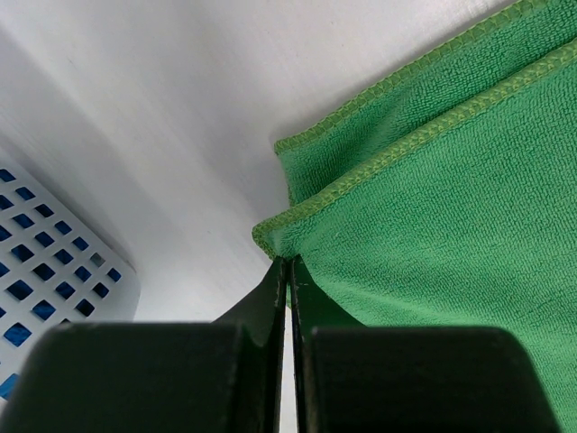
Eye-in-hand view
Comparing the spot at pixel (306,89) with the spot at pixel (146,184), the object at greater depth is the spot at pixel (146,184).
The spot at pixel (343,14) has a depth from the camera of 127mm.
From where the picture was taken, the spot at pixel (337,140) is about 146mm away.
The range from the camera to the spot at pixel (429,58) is 129mm.
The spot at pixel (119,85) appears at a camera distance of 148mm.
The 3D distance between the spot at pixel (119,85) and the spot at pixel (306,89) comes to 80mm.
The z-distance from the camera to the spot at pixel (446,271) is 163mm.
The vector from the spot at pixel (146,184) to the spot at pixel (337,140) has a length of 92mm.
